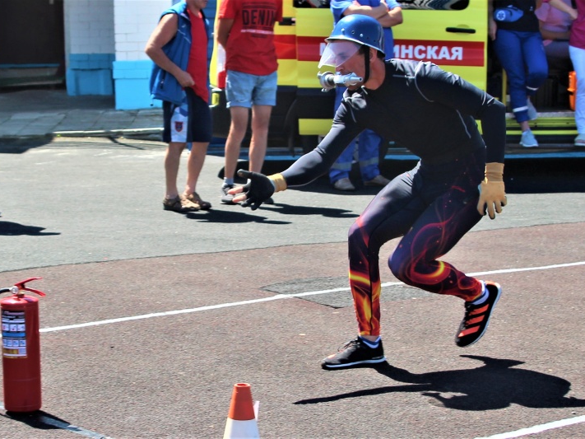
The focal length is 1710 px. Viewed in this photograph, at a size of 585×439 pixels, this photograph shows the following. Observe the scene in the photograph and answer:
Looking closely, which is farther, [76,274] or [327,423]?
[76,274]

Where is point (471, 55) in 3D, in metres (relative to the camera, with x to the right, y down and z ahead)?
(1.84, -1.69, 17.60)

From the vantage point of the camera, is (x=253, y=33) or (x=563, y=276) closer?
(x=563, y=276)

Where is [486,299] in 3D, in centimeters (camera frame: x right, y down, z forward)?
(104, 43, 913)

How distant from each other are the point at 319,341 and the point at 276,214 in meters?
6.36

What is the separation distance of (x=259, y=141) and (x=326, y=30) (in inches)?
64.8

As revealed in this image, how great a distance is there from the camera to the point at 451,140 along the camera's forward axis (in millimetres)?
8825

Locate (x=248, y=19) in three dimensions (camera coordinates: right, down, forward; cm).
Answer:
(-41, -187, 1596)

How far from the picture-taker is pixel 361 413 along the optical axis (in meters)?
7.52

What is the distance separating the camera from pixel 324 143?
9092mm

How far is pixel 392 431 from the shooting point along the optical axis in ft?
23.5

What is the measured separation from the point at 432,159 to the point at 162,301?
245 centimetres

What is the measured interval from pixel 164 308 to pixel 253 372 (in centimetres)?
205

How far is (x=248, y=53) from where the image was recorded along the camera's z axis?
16.0 meters

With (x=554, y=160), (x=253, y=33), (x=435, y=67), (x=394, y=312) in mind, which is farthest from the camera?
(x=554, y=160)

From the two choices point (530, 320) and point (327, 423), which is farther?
point (530, 320)

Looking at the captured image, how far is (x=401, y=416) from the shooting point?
24.5 feet

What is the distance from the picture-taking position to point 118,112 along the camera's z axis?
28334 millimetres

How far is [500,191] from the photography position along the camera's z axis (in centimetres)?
835

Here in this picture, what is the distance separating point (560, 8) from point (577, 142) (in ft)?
4.81

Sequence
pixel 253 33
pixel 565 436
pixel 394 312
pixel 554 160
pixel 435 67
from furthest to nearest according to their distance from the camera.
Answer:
pixel 554 160, pixel 253 33, pixel 394 312, pixel 435 67, pixel 565 436

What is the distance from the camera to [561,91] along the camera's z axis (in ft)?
68.0

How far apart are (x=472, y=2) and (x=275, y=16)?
250 centimetres
